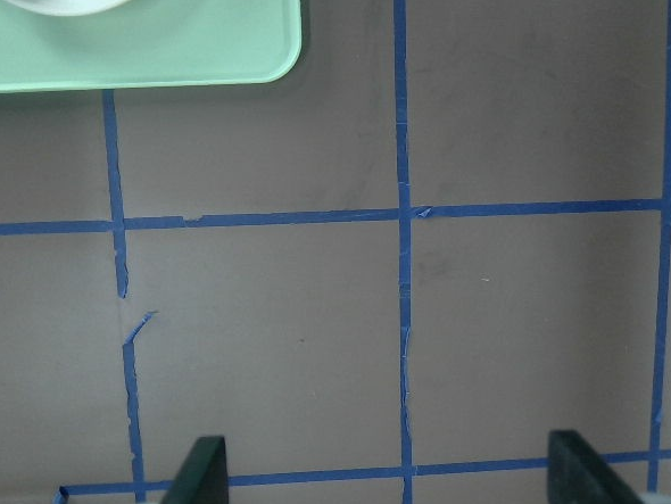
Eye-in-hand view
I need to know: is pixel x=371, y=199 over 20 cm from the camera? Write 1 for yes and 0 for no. 1
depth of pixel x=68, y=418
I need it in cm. 46.7 cm.
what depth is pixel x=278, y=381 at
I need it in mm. 472 mm.
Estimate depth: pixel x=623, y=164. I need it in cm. 46.0 cm.
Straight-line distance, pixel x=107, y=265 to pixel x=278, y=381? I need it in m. 0.178 m.
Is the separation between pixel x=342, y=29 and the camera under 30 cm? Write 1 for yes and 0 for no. 0
